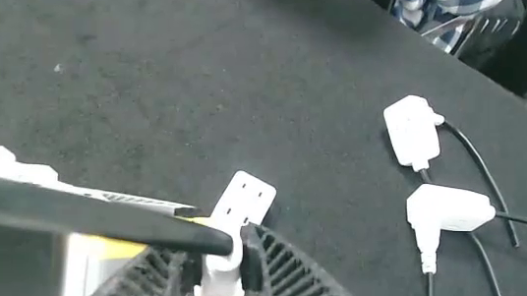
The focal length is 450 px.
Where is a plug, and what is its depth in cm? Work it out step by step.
Location: (412, 121)
Endpoints: (407, 97), (428, 166)
Apparent size = √((428 - 407)² + (166 - 97)²) = 72 px
Real size ≈ 5.5 cm
Distance = focal length × real size / apparent size = 450 × 5.5 / 72 = 34.4 cm
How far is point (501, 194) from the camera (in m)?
0.34
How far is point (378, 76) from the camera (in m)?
0.39
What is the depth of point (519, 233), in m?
0.32
